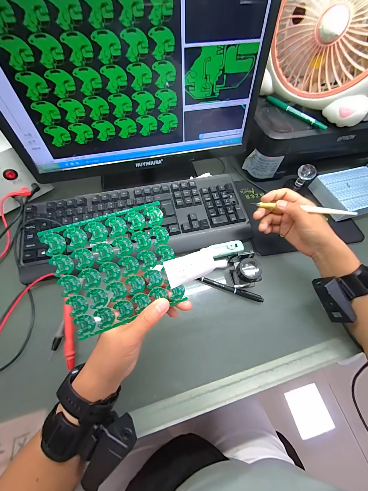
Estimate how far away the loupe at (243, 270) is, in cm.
34.5
